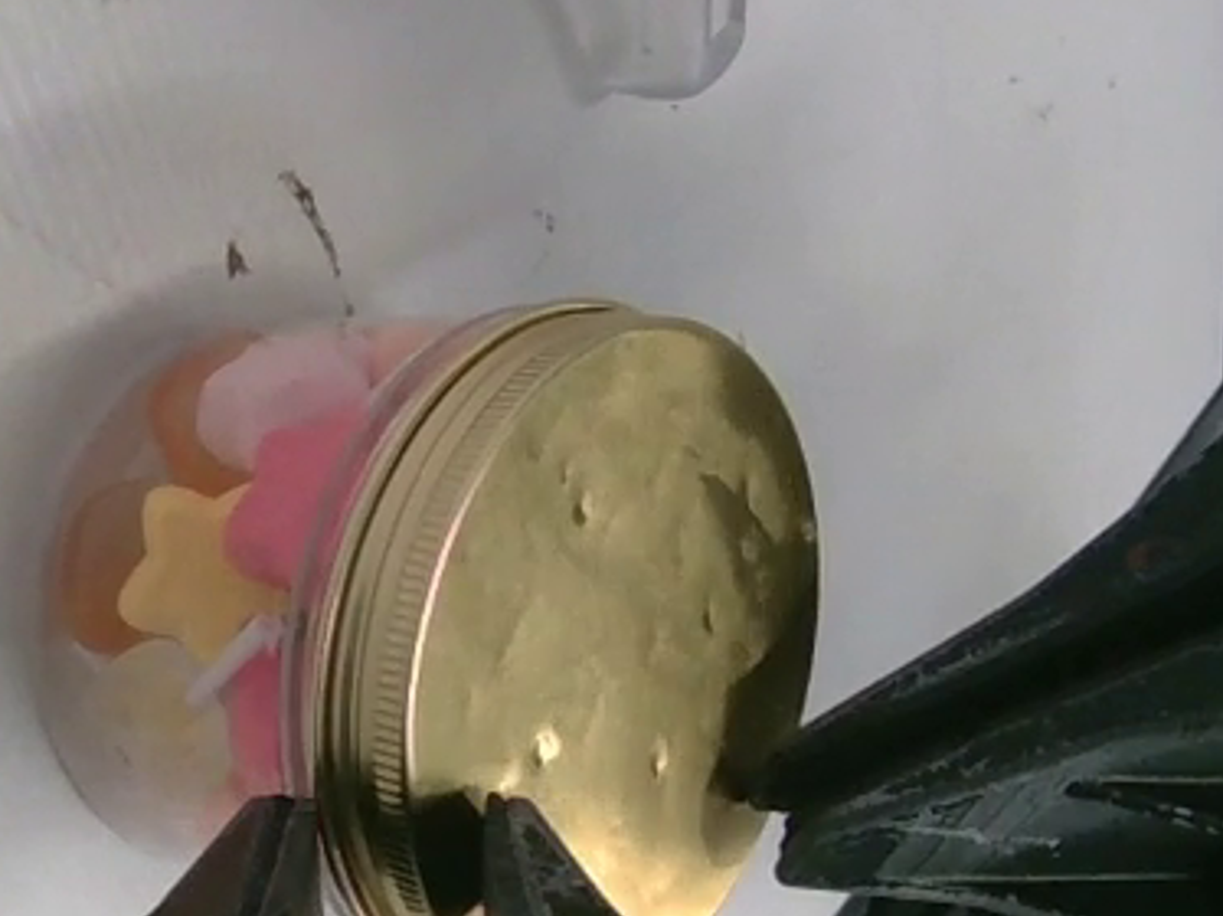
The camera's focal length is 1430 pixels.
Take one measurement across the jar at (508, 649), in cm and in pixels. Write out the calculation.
Physical size ≈ 9.8 cm
Edge pixels: (39, 688), (811, 625)
Size in pixels = sqrt((811 - 39)^2 + (688 - 625)^2) = 775 px
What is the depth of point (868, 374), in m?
0.328
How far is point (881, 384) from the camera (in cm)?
33.5
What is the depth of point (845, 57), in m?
0.296
